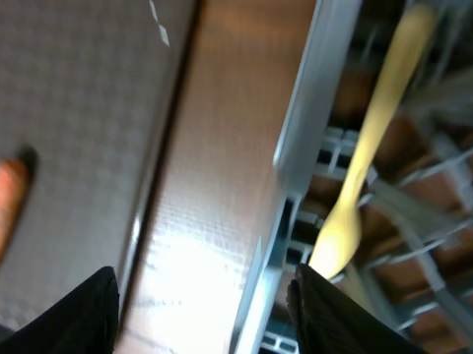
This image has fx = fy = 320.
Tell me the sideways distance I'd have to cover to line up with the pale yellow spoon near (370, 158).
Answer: Right: 9.4 centimeters.
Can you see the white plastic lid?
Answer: No.
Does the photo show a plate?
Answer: No.
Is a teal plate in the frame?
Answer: No.
